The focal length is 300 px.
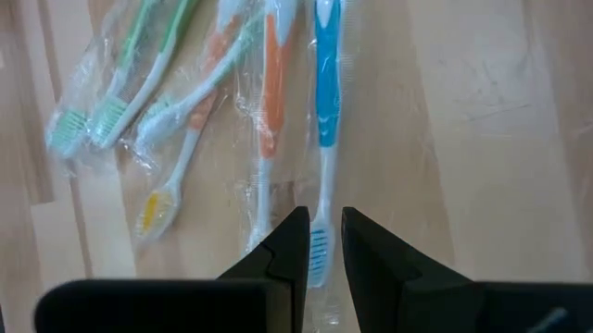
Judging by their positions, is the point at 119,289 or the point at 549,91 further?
the point at 549,91

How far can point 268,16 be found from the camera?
0.124 metres

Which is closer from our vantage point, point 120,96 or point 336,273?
point 336,273

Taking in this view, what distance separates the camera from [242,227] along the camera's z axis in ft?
0.511

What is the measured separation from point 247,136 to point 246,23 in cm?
5.3

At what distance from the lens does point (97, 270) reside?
194 millimetres

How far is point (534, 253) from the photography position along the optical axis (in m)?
0.116

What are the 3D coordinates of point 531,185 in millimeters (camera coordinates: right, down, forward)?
(90, 7, 115)

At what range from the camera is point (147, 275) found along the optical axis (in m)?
0.179

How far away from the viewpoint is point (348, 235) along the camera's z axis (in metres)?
0.091

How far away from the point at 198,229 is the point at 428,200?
0.117 meters

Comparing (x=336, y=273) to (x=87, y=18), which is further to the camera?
(x=87, y=18)

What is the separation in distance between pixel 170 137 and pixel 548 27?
172mm

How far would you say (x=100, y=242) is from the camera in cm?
19.1

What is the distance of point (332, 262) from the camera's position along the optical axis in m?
0.140

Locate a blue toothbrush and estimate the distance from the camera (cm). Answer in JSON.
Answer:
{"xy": [323, 110], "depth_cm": 13.2}

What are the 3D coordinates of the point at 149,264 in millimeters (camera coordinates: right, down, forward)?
(-87, 58, 178)

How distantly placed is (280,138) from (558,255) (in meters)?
0.121
